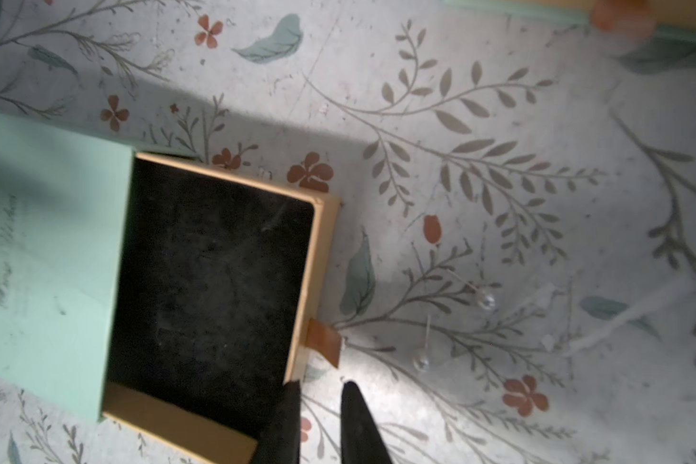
I'm trying to aim at the earrings at x=486, y=301 — tell me the sideways and up/down shift. Roughly is fine.
5 centimeters right, then 2 centimeters up.
Is the pulled-out kraft-card drawer at x=176, y=427 less than 8.8 centimeters from the gripper's fingertips? Return a boolean.
True
What is the depth gap between the gripper fingertips and the earrings at x=486, y=301, along the approach direction only? Roughly is fine.
~2 centimeters.
